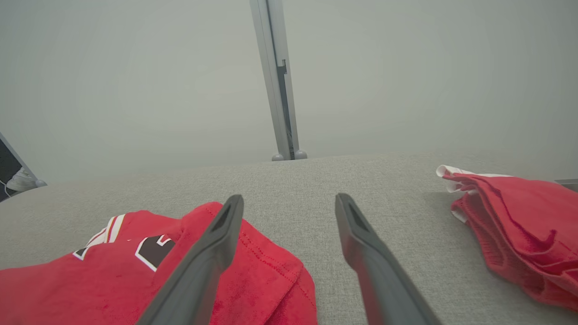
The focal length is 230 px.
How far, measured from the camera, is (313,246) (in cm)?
22.6

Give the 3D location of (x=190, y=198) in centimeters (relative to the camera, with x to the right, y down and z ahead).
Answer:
(-14.9, 5.4, 33.8)

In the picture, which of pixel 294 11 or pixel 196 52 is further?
pixel 196 52

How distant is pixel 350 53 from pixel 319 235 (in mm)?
508

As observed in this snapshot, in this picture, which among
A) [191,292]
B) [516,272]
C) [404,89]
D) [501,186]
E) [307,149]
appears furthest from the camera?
[307,149]

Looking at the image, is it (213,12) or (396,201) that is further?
(213,12)

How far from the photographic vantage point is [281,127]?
2.299 ft

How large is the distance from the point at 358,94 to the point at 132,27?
61.0cm

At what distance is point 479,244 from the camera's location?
208mm

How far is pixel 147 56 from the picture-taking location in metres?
0.62

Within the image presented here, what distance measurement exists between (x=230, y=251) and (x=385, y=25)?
2.098 ft

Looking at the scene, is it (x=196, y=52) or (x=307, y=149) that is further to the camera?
(x=307, y=149)

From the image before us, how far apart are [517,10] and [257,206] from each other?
2.347ft

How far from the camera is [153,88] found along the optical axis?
662 millimetres

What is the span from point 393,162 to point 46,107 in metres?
1.02

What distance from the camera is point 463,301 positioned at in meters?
0.16

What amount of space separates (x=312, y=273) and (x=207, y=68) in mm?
603

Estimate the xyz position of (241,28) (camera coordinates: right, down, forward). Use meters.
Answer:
(-0.117, -0.326, 0.578)

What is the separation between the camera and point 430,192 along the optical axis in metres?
0.29

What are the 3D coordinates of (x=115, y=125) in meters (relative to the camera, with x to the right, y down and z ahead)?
(-0.556, -0.120, 0.724)

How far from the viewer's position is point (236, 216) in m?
0.09

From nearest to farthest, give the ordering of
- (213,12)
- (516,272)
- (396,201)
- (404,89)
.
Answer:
(516,272) < (396,201) < (213,12) < (404,89)

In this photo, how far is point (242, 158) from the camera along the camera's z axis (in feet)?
2.47
